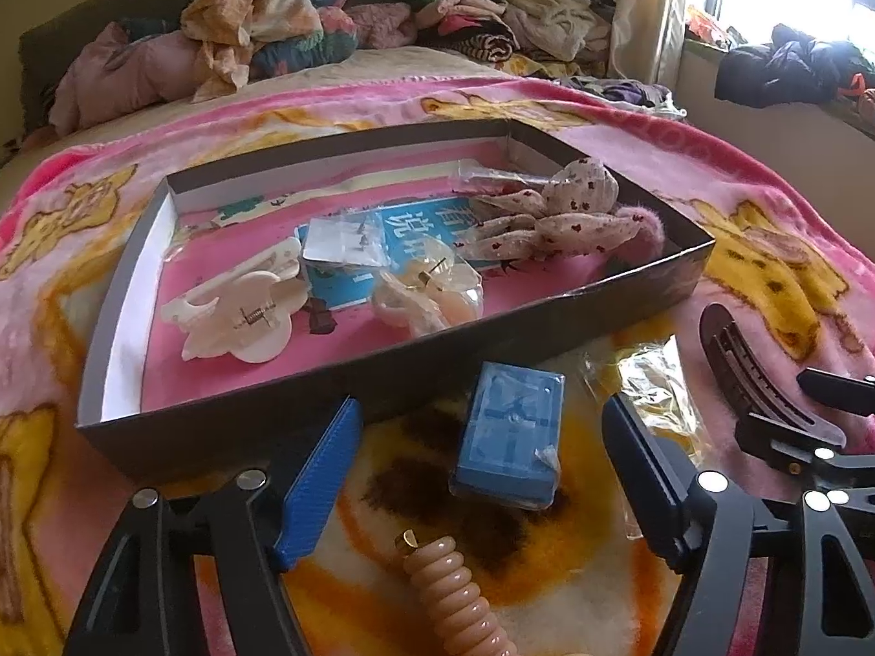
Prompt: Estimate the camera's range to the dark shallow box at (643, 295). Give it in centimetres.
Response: 17.5 cm.

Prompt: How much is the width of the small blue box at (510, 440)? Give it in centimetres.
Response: 2.9 cm.

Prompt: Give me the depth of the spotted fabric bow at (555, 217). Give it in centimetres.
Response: 19.7 cm.

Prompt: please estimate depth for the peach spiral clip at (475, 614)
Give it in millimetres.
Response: 81 mm.

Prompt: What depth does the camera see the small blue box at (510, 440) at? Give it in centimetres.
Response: 11.1 cm.

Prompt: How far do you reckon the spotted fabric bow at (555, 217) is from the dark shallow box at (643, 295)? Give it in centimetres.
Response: 5.9 cm.

